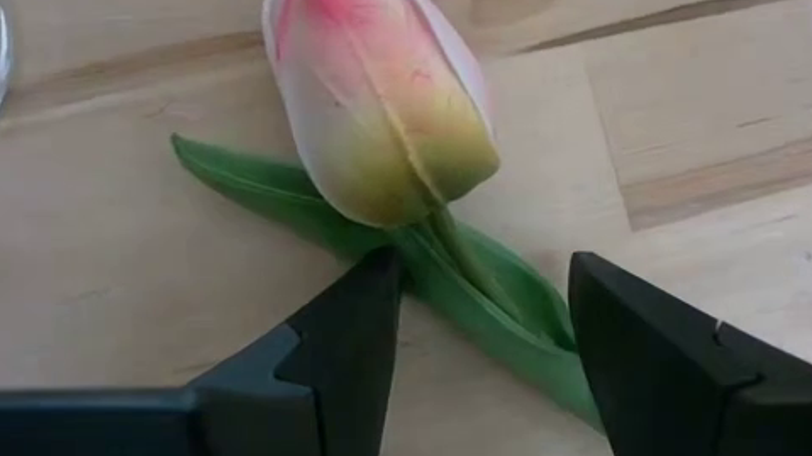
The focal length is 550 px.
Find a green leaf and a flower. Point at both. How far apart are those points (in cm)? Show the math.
Green leaf: at (270, 185), depth ≈ 10.4 cm
Flower: at (375, 66), depth ≈ 8.3 cm
Gap across the image ≈ 2.9 cm
Depth gap = 10.4 − 8.3 = 2.1 cm
Total distance = √(gap across the image² + depth gap²) = √(2.9² + 2.1²) = 3.6 cm
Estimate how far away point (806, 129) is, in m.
0.137
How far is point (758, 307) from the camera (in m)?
0.128
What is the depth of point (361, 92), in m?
0.082
